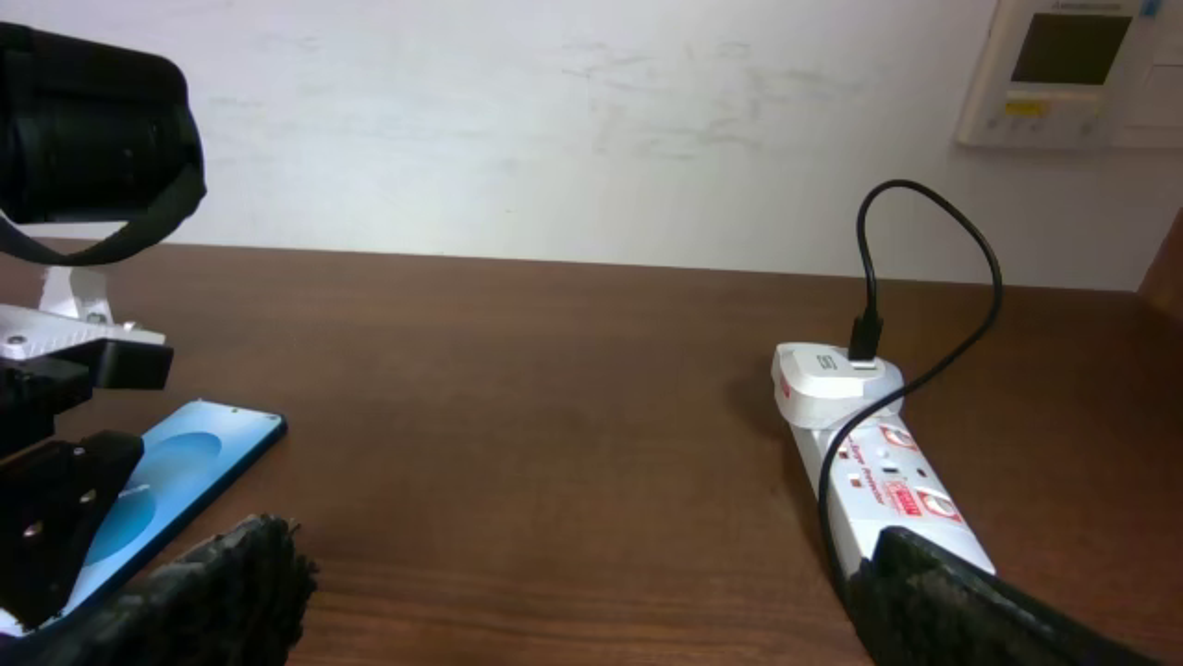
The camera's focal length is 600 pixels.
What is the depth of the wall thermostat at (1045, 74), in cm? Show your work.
Real size ≈ 14.0 cm
Opposite edges: (976, 74), (1145, 74)
Size in the image = 1145 - 976 = 169 px
Depth = focal length * real size / size in the image = 600 * 14.0 / 169 = 49.7 cm
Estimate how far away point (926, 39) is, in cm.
51.5
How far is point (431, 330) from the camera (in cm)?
49.2
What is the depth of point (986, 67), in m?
0.51
